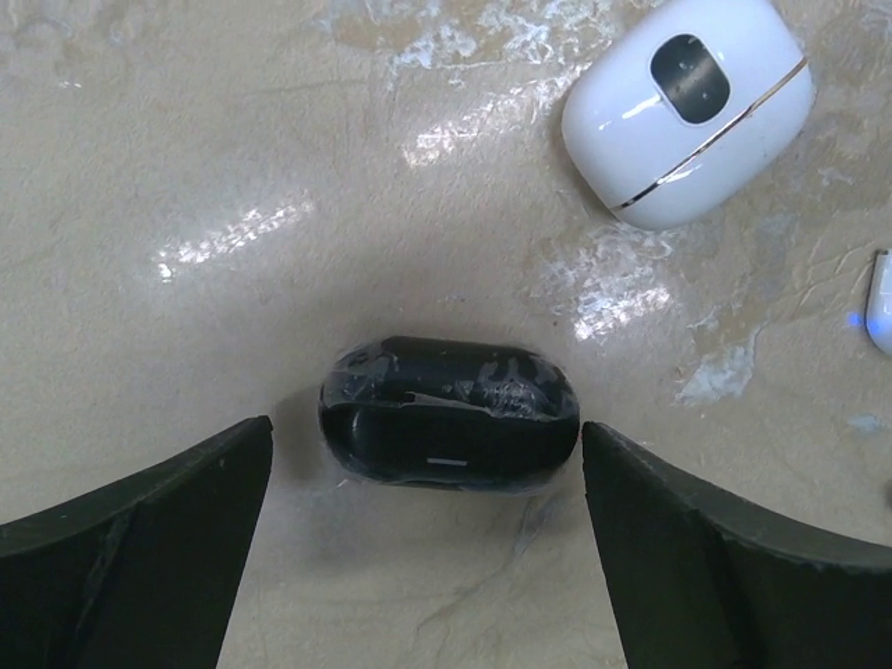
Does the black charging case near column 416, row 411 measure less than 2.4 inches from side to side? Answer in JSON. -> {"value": true}
